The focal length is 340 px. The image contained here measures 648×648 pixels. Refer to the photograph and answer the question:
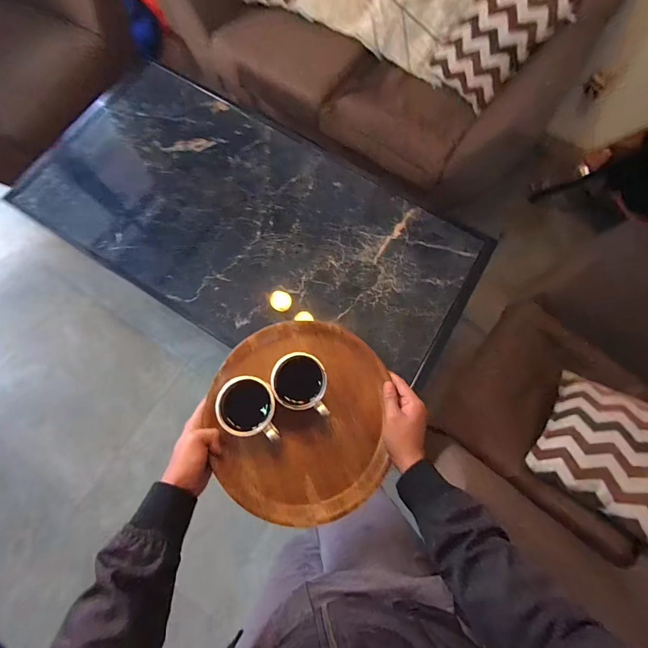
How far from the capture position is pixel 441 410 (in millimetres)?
1067

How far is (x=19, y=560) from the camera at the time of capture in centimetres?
119.9

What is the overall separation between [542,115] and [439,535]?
1359 millimetres

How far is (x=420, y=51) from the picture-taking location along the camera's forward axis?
1.157 m

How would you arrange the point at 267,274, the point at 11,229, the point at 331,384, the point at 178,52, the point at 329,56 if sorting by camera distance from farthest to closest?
the point at 178,52 → the point at 11,229 → the point at 329,56 → the point at 267,274 → the point at 331,384

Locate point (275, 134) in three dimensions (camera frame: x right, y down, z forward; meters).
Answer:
(-0.151, -0.593, 1.014)

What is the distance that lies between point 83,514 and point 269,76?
6.028 ft

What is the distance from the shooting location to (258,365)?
550 mm

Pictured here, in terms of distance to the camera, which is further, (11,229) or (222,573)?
(11,229)

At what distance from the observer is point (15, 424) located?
1365 mm

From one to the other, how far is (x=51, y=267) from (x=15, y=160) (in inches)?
16.68

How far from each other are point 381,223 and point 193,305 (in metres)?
0.566

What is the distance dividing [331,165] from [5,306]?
4.850ft

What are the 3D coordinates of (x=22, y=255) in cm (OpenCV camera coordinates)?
(-127.3, -29.0, 138.7)

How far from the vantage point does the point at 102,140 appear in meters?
0.975

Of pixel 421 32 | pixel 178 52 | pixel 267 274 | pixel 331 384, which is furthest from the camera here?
pixel 178 52

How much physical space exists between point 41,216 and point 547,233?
2057 mm

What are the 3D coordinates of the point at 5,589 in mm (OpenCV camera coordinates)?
(-1072, 888, 1169)

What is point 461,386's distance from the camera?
1.047 metres

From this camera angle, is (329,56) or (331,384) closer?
(331,384)

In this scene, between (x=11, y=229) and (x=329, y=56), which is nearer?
(x=329, y=56)

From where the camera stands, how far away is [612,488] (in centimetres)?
83.1

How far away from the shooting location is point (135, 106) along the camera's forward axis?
98.1 centimetres
